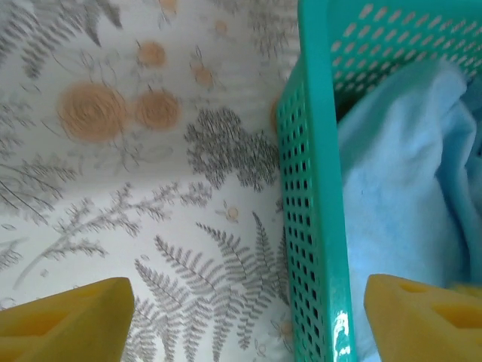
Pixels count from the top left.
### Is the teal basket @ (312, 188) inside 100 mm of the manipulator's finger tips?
yep

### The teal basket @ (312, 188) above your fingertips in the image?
Yep.

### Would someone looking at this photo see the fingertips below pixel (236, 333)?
Nope.

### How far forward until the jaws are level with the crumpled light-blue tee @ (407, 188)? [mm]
Still 77 mm.

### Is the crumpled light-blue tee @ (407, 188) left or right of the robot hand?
Right, as far as I can tell.

